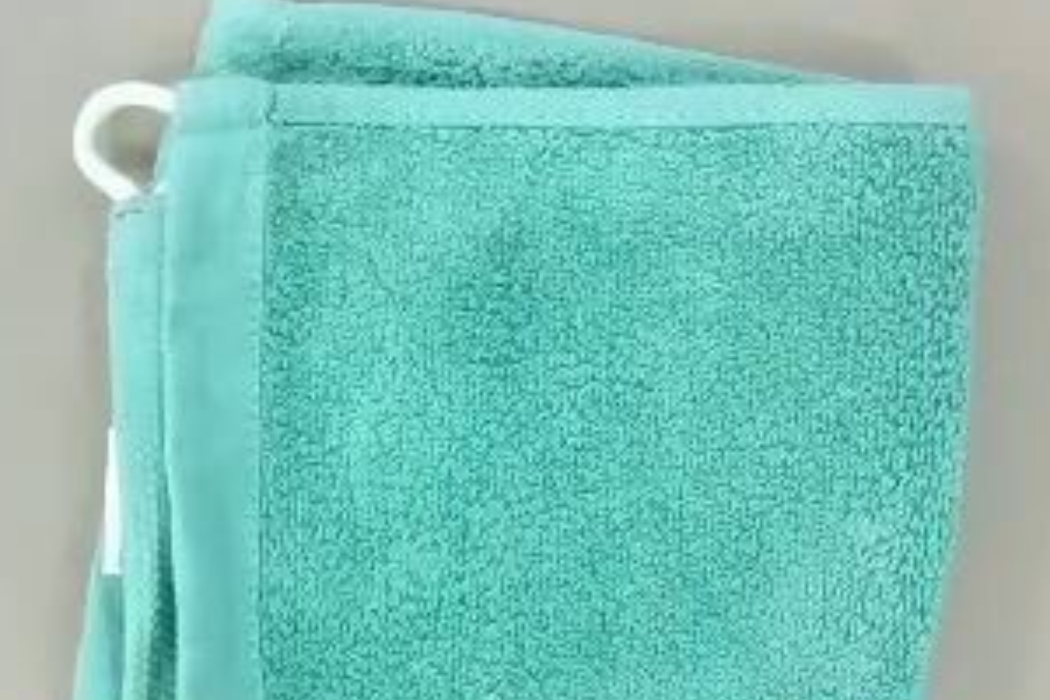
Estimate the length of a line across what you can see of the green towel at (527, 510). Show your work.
Real size: about 16.8 cm
Endpoints: (121, 477), (951, 546)
Apparent size = sqrt((951 - 121)^2 + (546 - 477)^2) = 833 px
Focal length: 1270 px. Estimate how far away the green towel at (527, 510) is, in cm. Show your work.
Distance = focal length * real size / apparent size = 1270 * 16.8 / 833 = 25.6 cm
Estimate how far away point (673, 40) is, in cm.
26.3
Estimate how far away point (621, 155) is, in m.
0.246
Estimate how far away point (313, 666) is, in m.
0.244
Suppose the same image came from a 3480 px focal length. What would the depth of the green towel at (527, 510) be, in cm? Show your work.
Distance = focal length * real size / apparent size = 3480 * 16.8 / 833 = 70.2 cm
